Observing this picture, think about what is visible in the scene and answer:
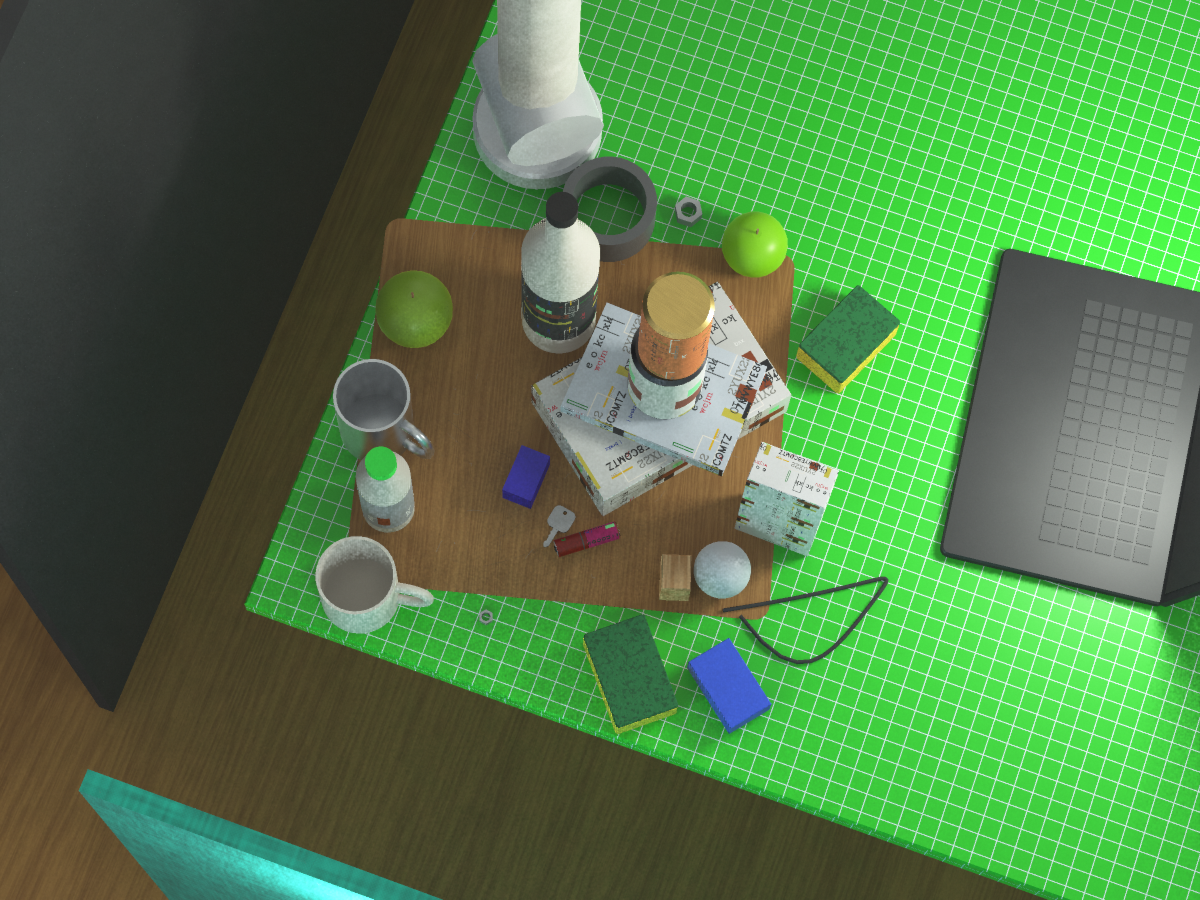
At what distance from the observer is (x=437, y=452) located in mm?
2848

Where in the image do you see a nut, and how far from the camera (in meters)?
(686,219), 2.916 meters

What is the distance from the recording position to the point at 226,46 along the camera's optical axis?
309.3cm

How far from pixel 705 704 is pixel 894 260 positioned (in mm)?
511

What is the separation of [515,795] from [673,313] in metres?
1.246

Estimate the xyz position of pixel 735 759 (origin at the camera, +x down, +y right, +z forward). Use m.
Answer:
(0.303, 0.133, 2.762)

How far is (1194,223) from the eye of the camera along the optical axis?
294.3 cm

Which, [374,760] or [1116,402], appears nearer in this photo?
[1116,402]

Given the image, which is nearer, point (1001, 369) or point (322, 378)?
point (1001, 369)

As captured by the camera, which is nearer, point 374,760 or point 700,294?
point 700,294

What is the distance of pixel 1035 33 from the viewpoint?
3.004m

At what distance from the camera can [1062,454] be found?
285.1 centimetres

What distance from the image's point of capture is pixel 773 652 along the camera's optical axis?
2791 millimetres

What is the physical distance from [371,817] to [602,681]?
38.89 inches

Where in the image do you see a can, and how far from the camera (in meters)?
(675, 325), 2.570 meters

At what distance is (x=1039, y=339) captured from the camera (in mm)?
2888

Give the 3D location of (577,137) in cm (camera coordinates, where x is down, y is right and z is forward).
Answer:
(-31.7, -2.3, 286.2)

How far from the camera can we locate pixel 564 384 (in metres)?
2.814

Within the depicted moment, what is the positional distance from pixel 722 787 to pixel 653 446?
997 mm
